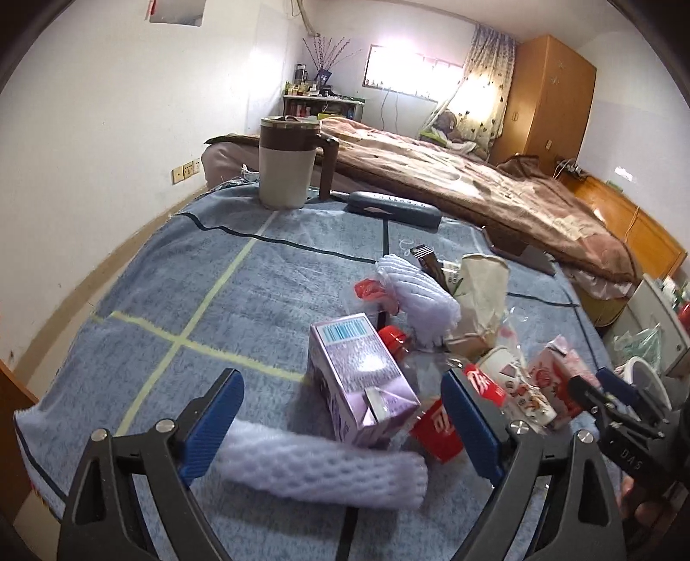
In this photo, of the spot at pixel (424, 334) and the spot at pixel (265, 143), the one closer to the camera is the spot at pixel (424, 334).
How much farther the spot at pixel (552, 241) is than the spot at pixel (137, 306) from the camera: 51.0 cm.
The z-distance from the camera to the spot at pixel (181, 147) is 109.5 cm.
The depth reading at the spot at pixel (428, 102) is 205.1 cm.
